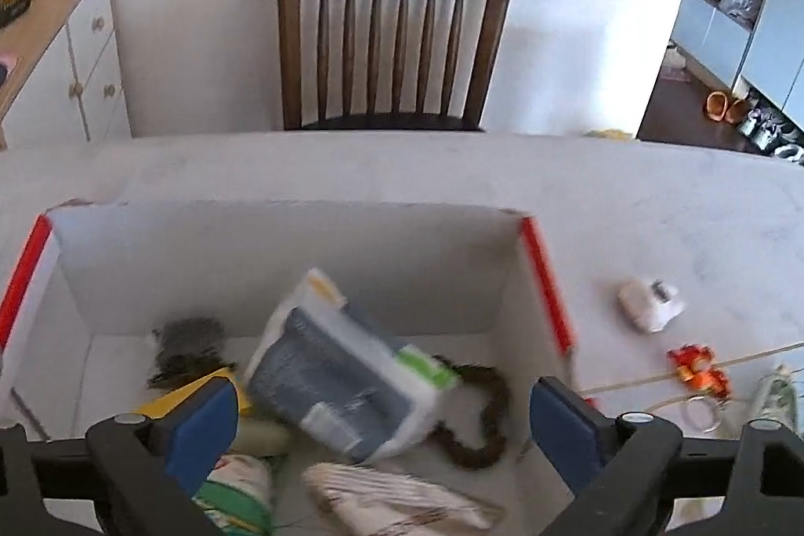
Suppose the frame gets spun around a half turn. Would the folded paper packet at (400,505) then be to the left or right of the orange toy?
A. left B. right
B.
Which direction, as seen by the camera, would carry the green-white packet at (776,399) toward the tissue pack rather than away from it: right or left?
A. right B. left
B.
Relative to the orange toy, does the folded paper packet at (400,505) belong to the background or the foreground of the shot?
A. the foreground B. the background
A.
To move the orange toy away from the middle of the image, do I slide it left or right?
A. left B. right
B.
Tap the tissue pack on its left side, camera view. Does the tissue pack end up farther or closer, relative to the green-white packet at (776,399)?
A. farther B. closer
B.
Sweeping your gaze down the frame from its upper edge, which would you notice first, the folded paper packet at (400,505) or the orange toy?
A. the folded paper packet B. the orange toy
B.
